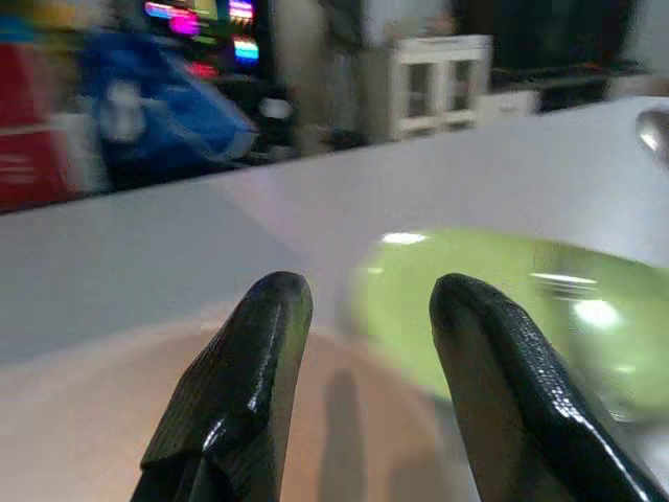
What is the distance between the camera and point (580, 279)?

31.6 centimeters.

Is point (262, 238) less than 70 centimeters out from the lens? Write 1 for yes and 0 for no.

1

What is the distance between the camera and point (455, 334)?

I'd estimate 8.9 centimeters.

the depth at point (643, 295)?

Its depth is about 29.2 centimeters.

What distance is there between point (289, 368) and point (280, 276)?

Looks like 2.4 centimeters.

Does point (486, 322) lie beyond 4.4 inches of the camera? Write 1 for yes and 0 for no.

0

